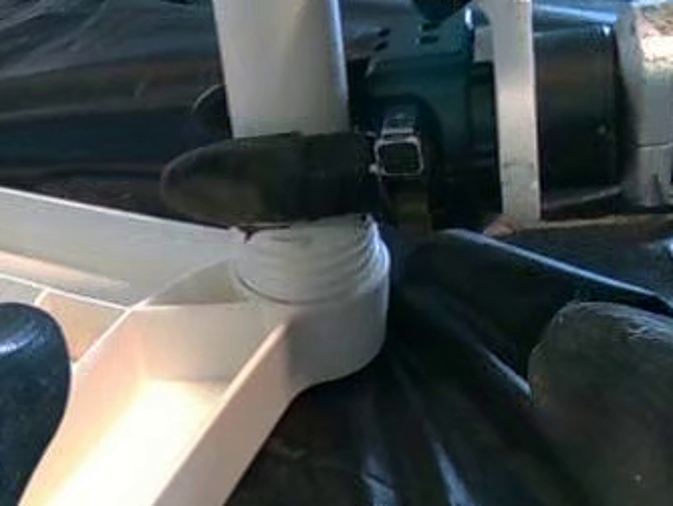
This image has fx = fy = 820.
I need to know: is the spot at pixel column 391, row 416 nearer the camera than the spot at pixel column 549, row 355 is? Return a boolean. False
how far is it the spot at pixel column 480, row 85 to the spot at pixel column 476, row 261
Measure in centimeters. 8 cm
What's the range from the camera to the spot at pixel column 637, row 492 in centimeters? 9 cm
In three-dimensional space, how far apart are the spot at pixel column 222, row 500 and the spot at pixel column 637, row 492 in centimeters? 16 cm
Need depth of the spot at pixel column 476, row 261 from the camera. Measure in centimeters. 29 cm
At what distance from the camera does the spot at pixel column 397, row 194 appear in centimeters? 23 cm
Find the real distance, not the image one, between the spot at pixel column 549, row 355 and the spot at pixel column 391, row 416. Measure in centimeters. 15 cm
